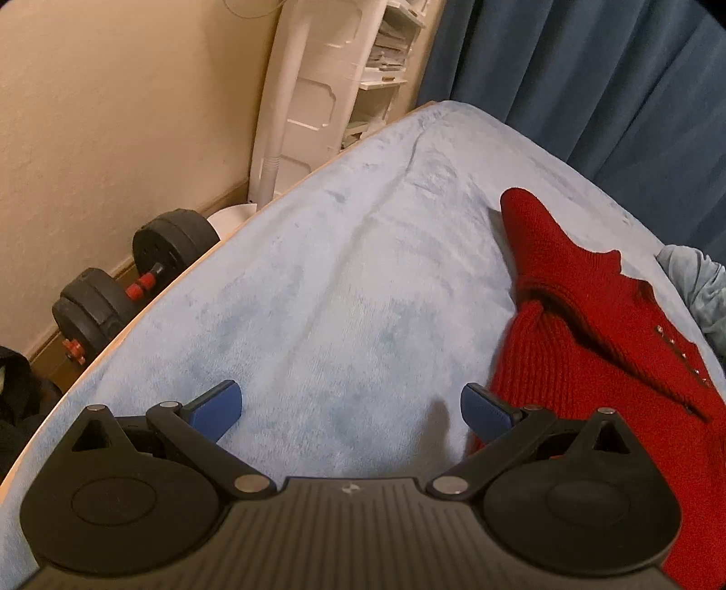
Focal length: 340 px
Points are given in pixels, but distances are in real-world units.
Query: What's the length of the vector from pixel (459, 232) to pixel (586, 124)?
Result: about 106.4 cm
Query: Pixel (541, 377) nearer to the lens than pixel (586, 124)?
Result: yes
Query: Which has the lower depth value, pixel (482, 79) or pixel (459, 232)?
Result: pixel (459, 232)
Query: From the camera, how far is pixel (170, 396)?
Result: about 13.0 cm
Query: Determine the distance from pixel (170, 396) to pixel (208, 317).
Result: about 4.9 cm
